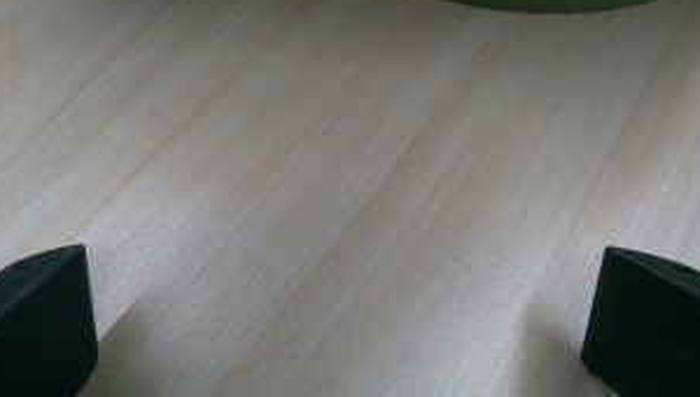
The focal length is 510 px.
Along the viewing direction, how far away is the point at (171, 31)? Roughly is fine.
14 centimeters
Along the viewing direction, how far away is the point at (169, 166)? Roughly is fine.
12 centimeters
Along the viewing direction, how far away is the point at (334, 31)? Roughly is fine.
14 centimeters
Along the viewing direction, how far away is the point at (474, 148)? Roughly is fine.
13 centimeters
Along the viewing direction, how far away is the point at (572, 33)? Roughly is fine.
15 centimeters
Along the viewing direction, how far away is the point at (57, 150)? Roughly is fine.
11 centimeters
